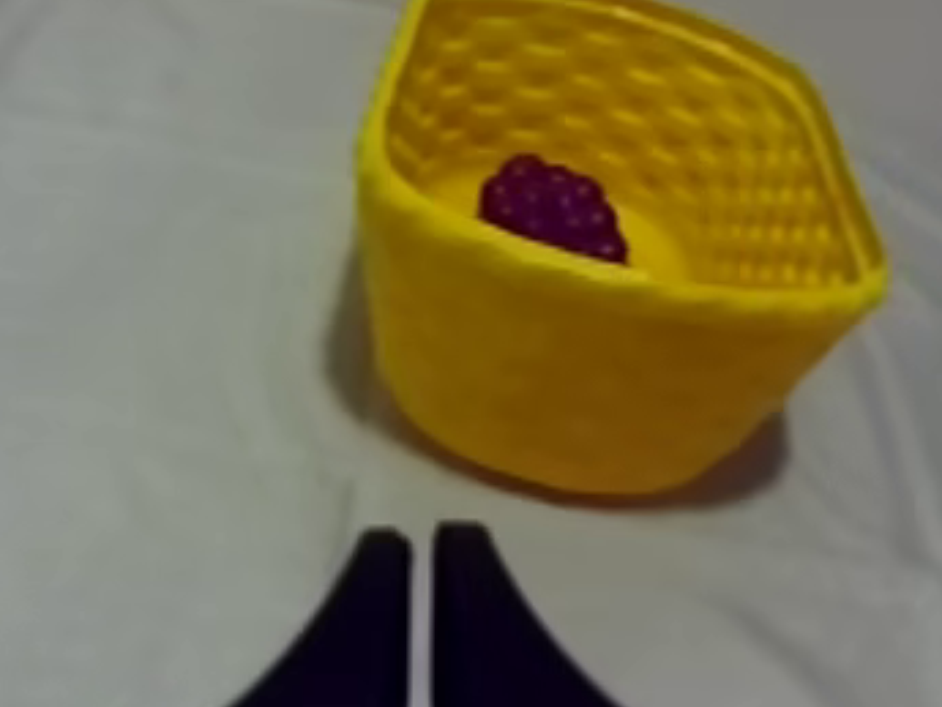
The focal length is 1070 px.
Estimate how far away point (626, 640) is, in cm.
32.7
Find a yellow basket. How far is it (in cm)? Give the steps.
Position in the image: (591, 372)
Endpoints: (358, 163), (850, 327)
Size in pixels = √((850 − 358)² + (327 − 163)²) = 519 px
True size ≈ 15.9 cm
Depth = focal length × true size ÷ size in pixels = 1070 × 15.9 ÷ 519 = 32.8 cm
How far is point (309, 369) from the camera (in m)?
0.389
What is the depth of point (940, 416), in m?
0.446
